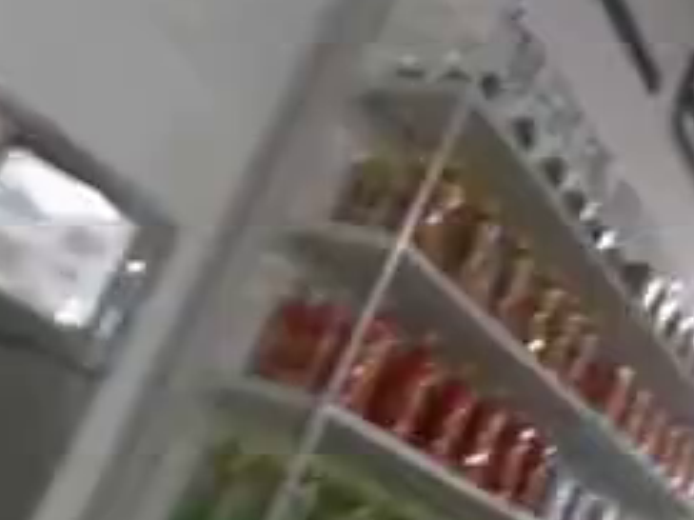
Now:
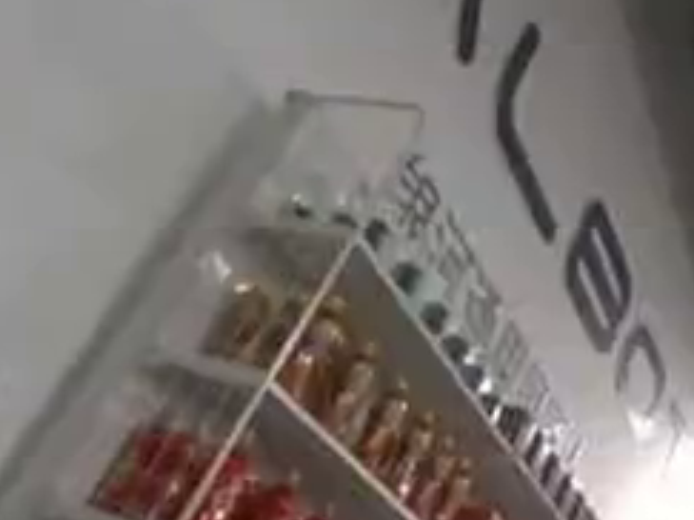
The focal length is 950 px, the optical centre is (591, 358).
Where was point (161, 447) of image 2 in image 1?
[306, 314]
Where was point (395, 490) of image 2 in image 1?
[528, 348]
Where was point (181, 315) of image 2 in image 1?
[309, 185]
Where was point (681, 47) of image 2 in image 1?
out of view
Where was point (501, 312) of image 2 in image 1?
[611, 170]
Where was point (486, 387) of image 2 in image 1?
[607, 242]
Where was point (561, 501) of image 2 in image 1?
[684, 359]
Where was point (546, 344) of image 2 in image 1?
[658, 200]
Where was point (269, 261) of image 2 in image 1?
[387, 125]
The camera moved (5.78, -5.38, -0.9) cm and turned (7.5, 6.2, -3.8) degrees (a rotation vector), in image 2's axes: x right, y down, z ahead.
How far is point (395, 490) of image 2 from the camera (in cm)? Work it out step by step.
Match in image 1: (528, 348)
Lens distortion: small
With the camera's turn undone = (528, 348) rotated by (-7.5, -6.2, 3.8) degrees = (419, 466)
Disparity in x = 419 - 395 = 24 px
Pixels from centre = 419 - 591 = -172 px
Depth = (focal length × move right - pixels from centre × move ahead) / disparity = (950 × 5.78 - (-172) × (-0.9)) / 24 = (5491 - 154.8) / 24 = 5336.2 / 24 = 222.3 cm
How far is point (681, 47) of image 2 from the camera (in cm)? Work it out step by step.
Match in image 1: out of view, so can't triangulate
Depth by eye ≈ 395.1 cm
